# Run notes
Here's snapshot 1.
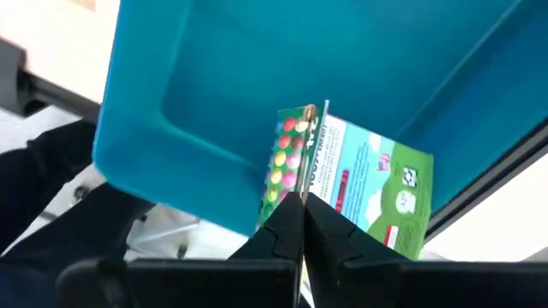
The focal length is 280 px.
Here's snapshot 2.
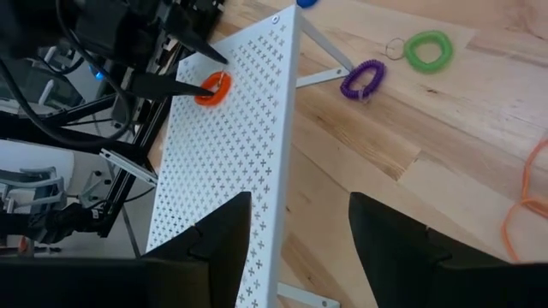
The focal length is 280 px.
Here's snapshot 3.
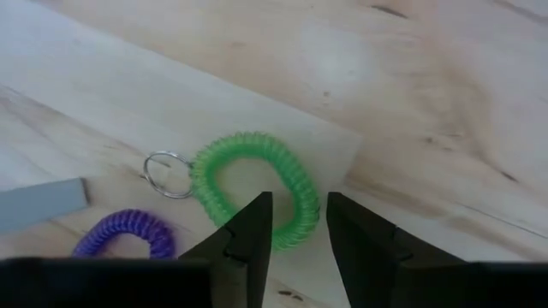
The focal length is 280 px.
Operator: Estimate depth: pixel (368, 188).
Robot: About 4 inches
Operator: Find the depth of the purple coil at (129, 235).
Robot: About 5 inches
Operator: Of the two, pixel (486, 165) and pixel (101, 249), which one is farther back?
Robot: Pixel (101, 249)
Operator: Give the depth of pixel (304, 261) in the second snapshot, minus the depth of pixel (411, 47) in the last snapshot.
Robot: 11 inches
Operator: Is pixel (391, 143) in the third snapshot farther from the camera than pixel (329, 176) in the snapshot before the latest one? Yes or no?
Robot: No
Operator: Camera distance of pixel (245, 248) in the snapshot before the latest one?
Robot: About 4 inches
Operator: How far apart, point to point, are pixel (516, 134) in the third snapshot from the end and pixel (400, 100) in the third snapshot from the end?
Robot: About 3 inches
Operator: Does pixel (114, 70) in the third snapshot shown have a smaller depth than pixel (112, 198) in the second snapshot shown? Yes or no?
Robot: Yes
